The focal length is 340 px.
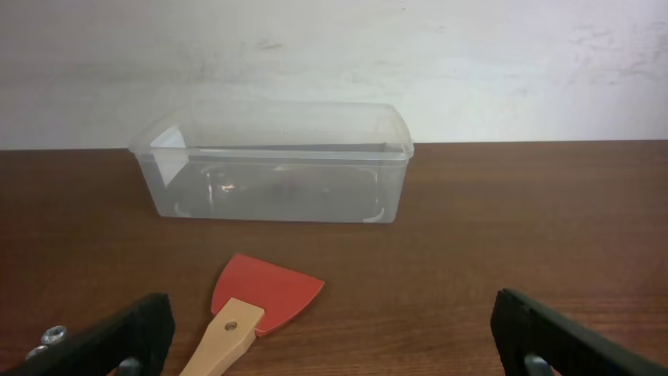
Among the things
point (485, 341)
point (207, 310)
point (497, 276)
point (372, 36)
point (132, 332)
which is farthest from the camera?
point (372, 36)

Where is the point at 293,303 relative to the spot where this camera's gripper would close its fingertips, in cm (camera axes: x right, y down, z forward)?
(-3.5, 6.5, 19.7)

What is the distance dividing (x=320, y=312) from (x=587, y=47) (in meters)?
0.64

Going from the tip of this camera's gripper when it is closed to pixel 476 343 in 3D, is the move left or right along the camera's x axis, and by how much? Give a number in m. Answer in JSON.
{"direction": "right", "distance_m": 0.116}

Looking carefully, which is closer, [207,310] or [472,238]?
[207,310]

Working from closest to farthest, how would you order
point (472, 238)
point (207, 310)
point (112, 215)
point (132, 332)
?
point (132, 332) < point (207, 310) < point (472, 238) < point (112, 215)

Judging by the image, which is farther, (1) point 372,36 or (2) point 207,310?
(1) point 372,36

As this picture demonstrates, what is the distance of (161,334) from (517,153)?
64.7 centimetres

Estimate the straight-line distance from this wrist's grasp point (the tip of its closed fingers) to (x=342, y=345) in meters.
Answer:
0.20

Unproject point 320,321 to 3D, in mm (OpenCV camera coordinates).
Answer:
(-12, 114, 292)

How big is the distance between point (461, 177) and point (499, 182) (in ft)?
0.18

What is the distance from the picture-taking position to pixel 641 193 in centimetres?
48.7

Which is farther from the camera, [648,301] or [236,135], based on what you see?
[236,135]

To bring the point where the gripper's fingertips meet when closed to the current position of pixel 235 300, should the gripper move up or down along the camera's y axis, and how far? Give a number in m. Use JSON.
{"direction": "down", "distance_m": 0.062}

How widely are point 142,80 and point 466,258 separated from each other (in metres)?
0.55

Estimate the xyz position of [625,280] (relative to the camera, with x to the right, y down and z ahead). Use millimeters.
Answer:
(293, 92, 338)

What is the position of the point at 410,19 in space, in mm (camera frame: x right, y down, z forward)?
(120, -270, 537)

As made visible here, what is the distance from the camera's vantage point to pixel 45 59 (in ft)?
1.71

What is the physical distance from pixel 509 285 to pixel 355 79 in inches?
15.71

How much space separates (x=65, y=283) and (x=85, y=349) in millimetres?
341

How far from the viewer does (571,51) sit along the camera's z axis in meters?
0.58

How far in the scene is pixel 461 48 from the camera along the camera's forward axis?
567 millimetres

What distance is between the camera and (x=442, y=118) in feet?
2.06

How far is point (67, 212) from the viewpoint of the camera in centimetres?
42.8

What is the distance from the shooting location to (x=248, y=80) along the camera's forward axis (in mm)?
565

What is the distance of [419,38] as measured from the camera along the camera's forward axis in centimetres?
55.2

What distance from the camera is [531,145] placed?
25.10 inches
